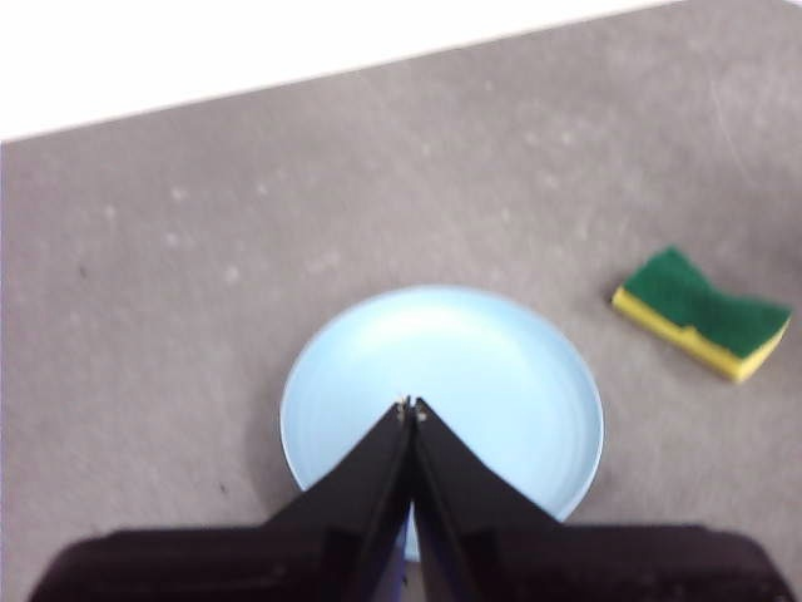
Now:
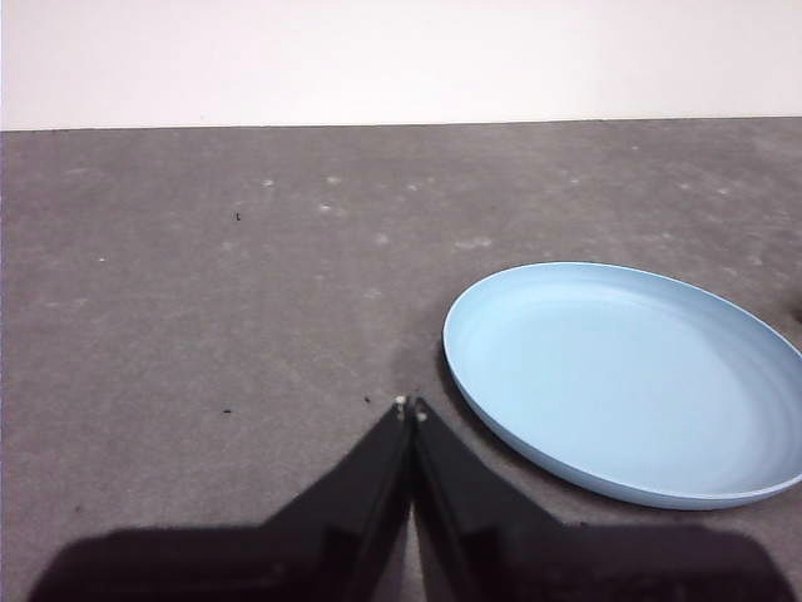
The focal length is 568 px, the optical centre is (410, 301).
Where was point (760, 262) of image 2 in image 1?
[585, 235]
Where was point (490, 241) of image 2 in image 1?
[339, 255]
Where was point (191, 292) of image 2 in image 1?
[45, 390]
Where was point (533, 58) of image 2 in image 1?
out of view
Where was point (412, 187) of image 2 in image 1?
[262, 190]
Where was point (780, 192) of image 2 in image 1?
[620, 129]
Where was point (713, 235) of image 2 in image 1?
[548, 204]
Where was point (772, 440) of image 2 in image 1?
[557, 462]
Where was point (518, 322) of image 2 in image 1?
[357, 367]
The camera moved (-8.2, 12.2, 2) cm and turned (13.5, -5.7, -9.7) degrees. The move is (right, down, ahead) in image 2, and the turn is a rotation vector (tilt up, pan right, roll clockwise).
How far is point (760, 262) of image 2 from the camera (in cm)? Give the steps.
Same point in image 1: (585, 235)
Lens distortion: small
With the camera's turn undone = (585, 235) rotated by (-13.5, 5.7, 9.7) degrees = (648, 406)
Disparity in y = 406 - 262 = 144 px
Pixels from centre = 406 - 301 = 105 px
Depth = (focal length * move down - pixels from centre * move ahead) / disparity = (568 * 12.2 - 105 * 2) / 144 = (6929.6 - 210) / 144 = 6719.6 / 144 = 46.7 cm
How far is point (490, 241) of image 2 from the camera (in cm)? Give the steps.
Same point in image 1: (339, 255)
Lens distortion: small
With the camera's turn undone = (339, 255) rotated by (-13.5, 5.7, 9.7) degrees = (393, 382)
Disparity in y = 382 - 241 = 141 px
Pixels from centre = 382 - 301 = 81 px
Depth = (focal length * move down - pixels from centre * move ahead) / disparity = (568 * 12.2 - 81 * 2) / 141 = (6929.6 - 162) / 141 = 6767.6 / 141 = 48.0 cm
